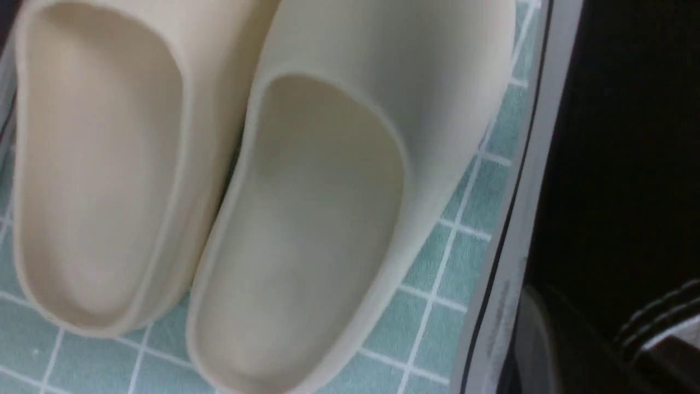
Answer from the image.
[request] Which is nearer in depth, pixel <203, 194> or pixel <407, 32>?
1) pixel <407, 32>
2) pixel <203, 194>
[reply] 1)
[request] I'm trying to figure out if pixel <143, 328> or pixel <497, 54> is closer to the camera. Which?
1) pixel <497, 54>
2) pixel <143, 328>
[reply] 1)
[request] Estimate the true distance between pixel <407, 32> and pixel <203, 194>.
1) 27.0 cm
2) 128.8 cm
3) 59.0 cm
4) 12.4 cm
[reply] 4)
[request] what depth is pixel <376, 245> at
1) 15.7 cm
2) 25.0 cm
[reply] 2)
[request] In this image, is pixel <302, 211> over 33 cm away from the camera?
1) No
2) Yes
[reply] 1)
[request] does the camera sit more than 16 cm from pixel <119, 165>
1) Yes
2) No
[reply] 1)
